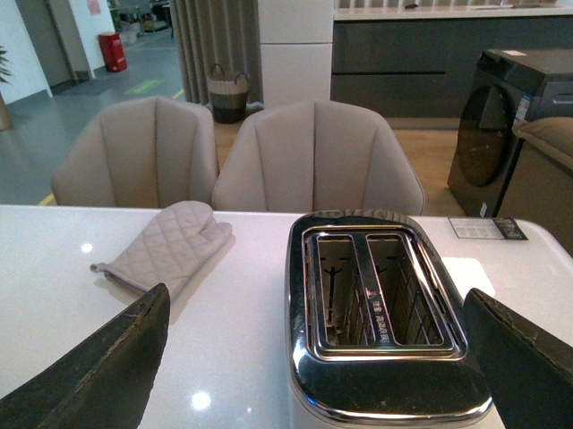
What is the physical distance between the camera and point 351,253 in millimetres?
382

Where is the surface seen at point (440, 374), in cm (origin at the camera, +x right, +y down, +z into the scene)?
(10.7, 10.9, 24.7)

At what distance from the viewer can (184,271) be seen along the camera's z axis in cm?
57.9

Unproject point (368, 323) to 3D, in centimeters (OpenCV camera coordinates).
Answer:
(6.7, 8.7, 29.3)

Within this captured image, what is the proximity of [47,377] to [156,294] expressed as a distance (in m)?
0.03

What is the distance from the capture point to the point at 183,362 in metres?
0.48

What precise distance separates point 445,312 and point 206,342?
0.33 m

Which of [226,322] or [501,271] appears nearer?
[226,322]

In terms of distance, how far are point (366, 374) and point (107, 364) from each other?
21.6 cm

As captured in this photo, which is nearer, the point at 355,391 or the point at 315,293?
the point at 355,391

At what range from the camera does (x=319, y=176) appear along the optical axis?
0.93 m

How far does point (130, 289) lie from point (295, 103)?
59.5cm

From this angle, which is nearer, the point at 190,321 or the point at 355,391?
the point at 355,391

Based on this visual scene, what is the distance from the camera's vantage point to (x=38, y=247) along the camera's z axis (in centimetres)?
69.0

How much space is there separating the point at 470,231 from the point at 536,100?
45.59 inches

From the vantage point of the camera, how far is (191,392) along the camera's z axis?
43.9cm

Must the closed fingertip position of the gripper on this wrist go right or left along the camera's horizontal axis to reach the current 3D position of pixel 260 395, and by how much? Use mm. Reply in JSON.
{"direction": "left", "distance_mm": 40}

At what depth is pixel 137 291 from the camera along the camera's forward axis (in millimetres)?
576

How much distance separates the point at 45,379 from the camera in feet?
0.21

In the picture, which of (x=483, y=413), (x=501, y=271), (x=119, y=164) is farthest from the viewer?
(x=119, y=164)

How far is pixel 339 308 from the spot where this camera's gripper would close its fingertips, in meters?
0.35

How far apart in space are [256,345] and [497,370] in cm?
44.5

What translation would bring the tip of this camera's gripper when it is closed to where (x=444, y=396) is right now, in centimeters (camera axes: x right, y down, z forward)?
(9.7, 9.5, 13.3)

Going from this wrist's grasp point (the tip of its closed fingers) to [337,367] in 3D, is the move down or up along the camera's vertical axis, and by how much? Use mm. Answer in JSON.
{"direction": "down", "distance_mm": 84}

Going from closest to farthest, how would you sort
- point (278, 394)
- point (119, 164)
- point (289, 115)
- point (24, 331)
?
point (278, 394), point (24, 331), point (289, 115), point (119, 164)

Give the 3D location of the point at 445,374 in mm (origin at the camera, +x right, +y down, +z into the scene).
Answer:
(111, 109, 247)

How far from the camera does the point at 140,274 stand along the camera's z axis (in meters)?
0.56
